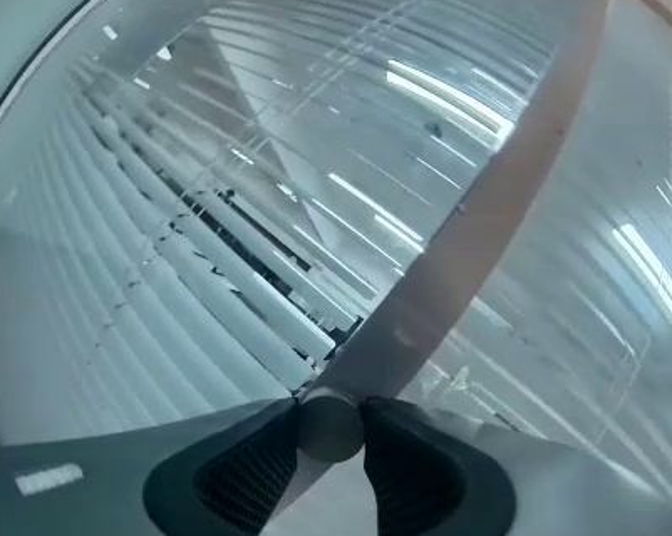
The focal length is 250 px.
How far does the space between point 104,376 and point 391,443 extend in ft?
0.723

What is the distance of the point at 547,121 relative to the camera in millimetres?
131

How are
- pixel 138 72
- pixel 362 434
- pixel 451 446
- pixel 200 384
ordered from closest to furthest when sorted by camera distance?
pixel 451 446 → pixel 362 434 → pixel 200 384 → pixel 138 72

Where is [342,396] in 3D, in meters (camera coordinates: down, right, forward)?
(0.055, 0.003, 0.101)

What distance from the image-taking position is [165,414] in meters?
0.143

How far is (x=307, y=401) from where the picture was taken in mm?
100

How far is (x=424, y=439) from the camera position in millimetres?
67

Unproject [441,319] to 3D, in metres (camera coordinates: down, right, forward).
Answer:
(0.025, 0.053, 0.119)

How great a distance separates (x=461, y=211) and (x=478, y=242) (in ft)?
0.055

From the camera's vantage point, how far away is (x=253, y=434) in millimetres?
71

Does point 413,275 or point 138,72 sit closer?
point 413,275

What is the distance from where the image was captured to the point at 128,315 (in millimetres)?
161

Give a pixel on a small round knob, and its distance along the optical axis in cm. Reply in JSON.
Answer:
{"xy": [329, 427], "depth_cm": 9.8}

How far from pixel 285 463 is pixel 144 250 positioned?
0.593ft

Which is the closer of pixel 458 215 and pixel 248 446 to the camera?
pixel 248 446

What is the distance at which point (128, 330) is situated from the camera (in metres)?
0.158

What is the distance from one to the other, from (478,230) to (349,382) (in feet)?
0.316

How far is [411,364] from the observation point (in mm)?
115
